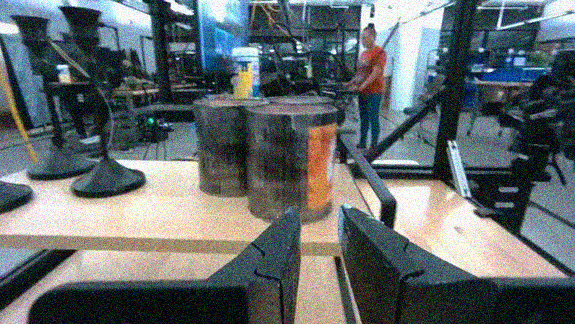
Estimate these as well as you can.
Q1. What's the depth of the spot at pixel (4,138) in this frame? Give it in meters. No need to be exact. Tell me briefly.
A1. 4.3 metres or so.

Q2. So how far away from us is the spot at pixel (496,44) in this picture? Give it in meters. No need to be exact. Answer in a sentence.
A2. It's roughly 4.6 metres from the lens.

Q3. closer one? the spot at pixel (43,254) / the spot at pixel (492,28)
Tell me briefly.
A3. The spot at pixel (43,254), I think.

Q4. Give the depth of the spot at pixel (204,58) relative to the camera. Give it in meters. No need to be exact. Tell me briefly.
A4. Somewhere near 1.1 metres.

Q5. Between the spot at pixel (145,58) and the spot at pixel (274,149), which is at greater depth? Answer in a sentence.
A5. That's the spot at pixel (145,58).

